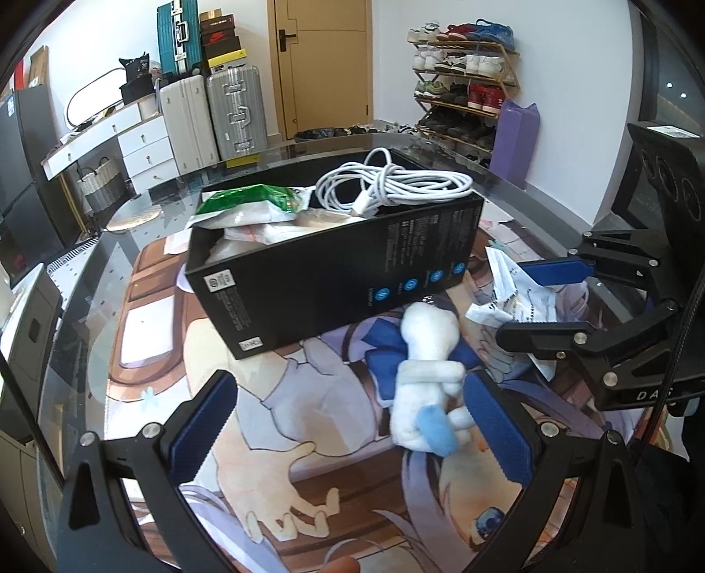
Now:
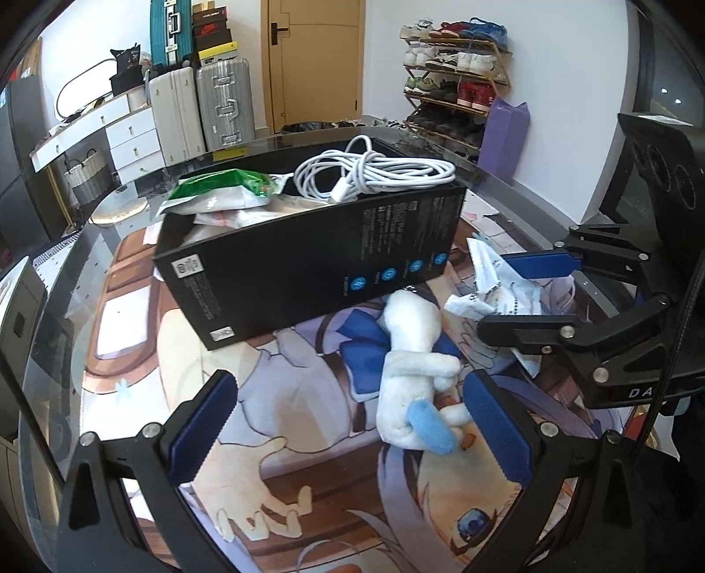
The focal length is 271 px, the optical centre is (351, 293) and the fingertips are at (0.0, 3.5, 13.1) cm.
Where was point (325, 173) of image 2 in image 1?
[346, 185]
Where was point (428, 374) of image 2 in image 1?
[437, 380]
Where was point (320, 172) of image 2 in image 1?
[340, 184]
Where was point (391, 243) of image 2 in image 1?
[413, 256]
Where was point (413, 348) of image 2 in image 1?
[425, 357]
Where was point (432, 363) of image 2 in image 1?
[441, 370]
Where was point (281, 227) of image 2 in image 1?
[311, 242]
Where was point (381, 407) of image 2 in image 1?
[394, 413]
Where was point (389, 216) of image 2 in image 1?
[411, 230]
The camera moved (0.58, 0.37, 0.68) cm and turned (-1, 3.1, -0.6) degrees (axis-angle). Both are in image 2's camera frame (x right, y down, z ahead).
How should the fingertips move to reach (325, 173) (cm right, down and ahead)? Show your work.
Same point in image 1: (346, 185)
Lens distortion: small
Without the rotation = (346, 185) rotated by (1, -3.1, 0.6) degrees = (332, 179)
Shift in x = 332 - 325 = 7 px, too small to triangulate
Depth ≈ 22.2 cm
Right of the camera ≈ -2.2 cm
Down from the camera ≈ -10.5 cm
From the fingertips = (right, down, depth) - fingertips = (-2.2, -10.5, 22.2) - (0.0, 3.5, 13.1) = (-2.2, -14.0, 9.1) cm
Would closing now pinch that exact spot? no
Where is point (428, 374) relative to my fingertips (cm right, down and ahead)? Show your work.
Same point in image 1: (437, 380)
Lens distortion: small
Without the rotation = (437, 380) rotated by (1, -3.1, 0.6) degrees = (420, 374)
Shift in x = 420 - 428 = -8 px, too small to triangulate
Depth ≈ 11.4 cm
Right of the camera ≈ 3.5 cm
Down from the camera ≈ 3.6 cm
From the fingertips = (right, down, depth) - fingertips = (3.5, 3.6, 11.4) - (0.0, 3.5, 13.1) = (3.5, 0.1, -1.7) cm
Would closing now pinch that exact spot? maybe
